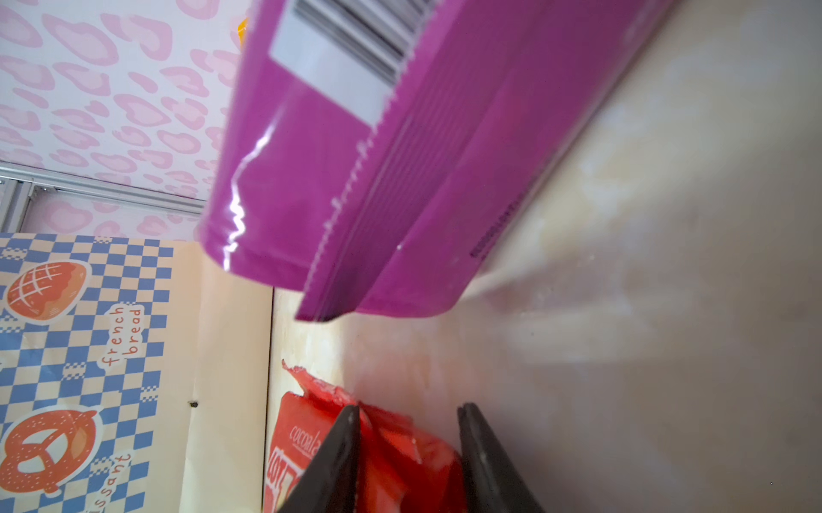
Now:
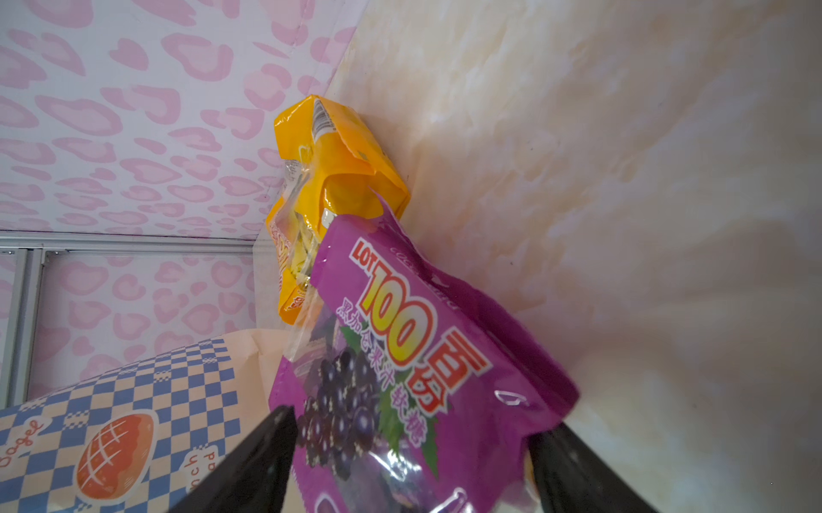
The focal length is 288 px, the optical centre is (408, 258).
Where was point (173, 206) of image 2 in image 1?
[161, 155]
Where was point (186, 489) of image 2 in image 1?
[109, 331]
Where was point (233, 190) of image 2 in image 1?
[219, 145]
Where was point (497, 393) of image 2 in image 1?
moved
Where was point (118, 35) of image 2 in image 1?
out of view
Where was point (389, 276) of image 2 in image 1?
moved
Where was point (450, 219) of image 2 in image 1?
hidden
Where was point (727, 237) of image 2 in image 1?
out of view
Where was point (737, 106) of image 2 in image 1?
out of view
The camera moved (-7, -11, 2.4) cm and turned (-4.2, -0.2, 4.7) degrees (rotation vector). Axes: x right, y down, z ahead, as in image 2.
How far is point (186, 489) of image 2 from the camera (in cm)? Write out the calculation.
In image 1: (109, 331)
Lens distortion: small, but non-square pixels can throw off triangulation
Estimated depth ~ 22.7 cm
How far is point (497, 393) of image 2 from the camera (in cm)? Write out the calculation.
In image 1: it moved, so can't triangulate
Estimated depth ~ 8.4 cm
